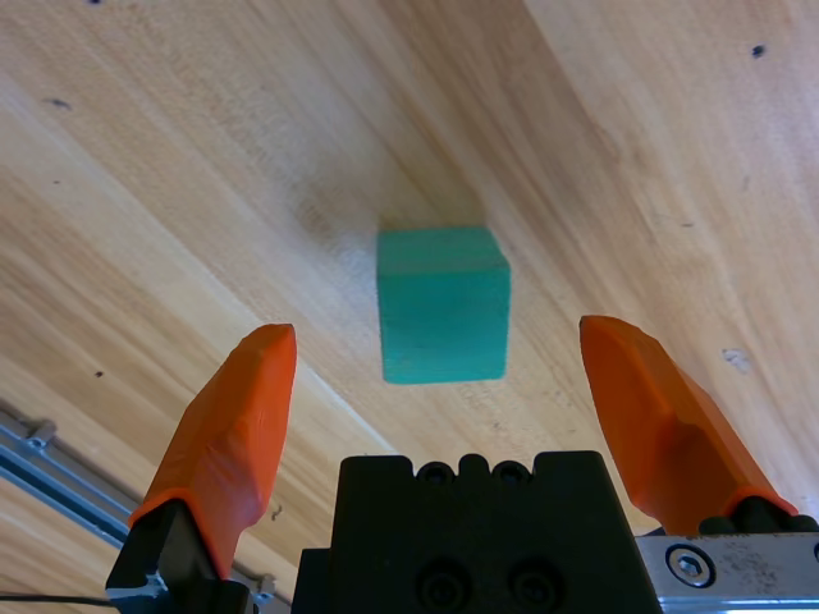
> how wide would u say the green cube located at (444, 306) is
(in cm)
Roughly 3.9 cm.
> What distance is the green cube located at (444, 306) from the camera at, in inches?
Roughly 6.0 in.
